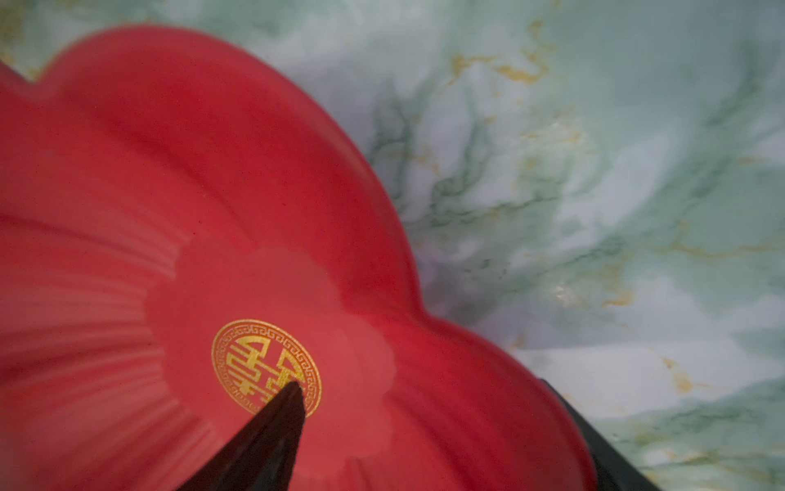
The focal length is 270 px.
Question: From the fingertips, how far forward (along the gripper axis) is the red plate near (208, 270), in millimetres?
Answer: Around 31 mm to go.

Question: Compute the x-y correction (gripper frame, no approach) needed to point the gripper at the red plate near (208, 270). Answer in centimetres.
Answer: The gripper should go 8.2 cm left and 2.8 cm up.

